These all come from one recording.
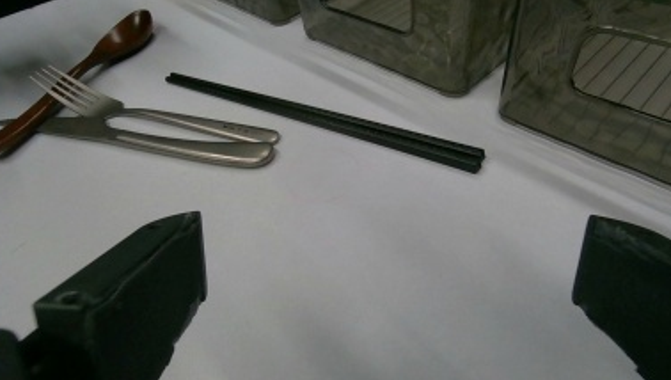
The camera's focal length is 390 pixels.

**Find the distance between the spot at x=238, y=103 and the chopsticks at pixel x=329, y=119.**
7.2cm.

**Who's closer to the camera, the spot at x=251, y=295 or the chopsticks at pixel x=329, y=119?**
The spot at x=251, y=295.

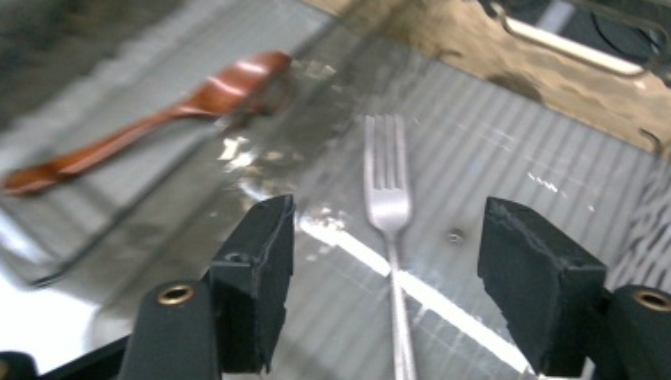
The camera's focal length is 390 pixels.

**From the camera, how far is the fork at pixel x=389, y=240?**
20.4cm.

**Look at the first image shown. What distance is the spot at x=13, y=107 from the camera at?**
31.1cm.

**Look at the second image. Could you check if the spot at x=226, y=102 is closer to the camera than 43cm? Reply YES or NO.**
YES.

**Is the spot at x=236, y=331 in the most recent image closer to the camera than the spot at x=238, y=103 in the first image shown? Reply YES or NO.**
YES.

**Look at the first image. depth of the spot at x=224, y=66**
30.2cm.

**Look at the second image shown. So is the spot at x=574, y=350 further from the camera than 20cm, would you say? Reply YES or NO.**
NO.

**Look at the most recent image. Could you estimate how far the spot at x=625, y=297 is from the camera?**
6.3cm.

